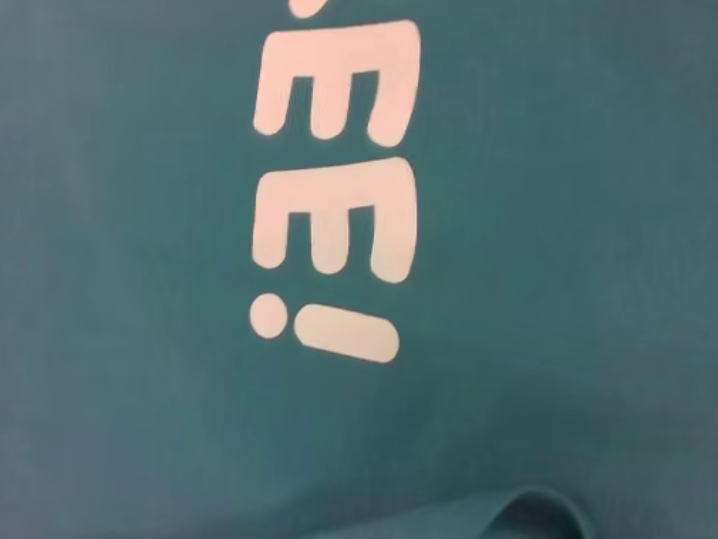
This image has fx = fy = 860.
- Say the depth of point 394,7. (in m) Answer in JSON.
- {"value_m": 0.241}
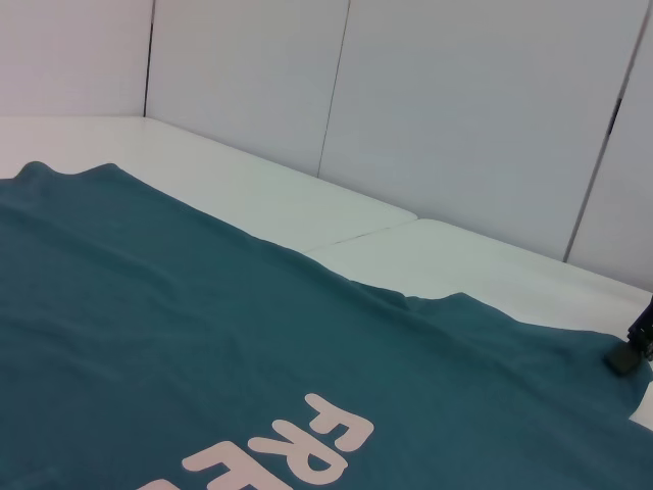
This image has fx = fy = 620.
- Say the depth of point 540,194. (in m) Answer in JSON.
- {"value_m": 0.782}
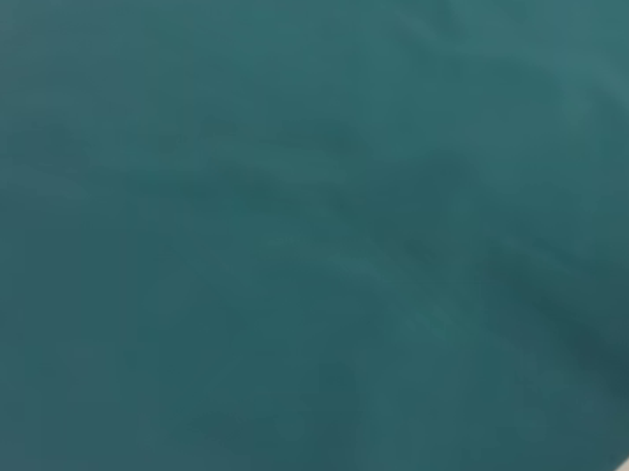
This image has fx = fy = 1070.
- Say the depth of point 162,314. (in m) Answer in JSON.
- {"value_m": 0.322}
